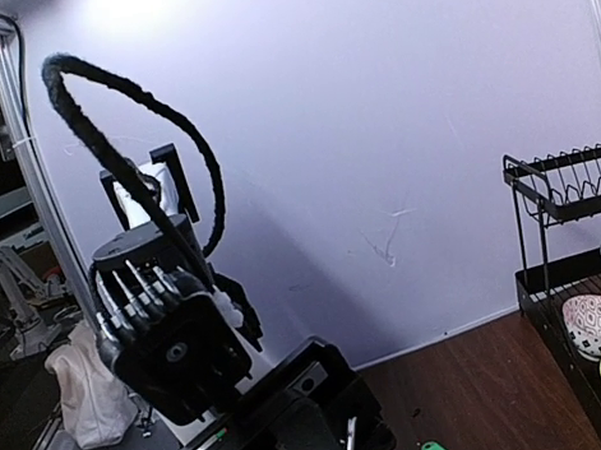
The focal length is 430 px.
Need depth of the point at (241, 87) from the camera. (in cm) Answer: Somewhere near 62.7 centimeters.
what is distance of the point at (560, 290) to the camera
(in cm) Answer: The point at (560, 290) sits about 63.8 centimeters away.
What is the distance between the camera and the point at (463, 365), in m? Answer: About 0.588 meters.
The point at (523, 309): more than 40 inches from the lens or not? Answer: nope
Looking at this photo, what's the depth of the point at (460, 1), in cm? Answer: It's about 60.3 centimeters away.
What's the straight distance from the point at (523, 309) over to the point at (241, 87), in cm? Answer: Approximately 56.1 centimeters.
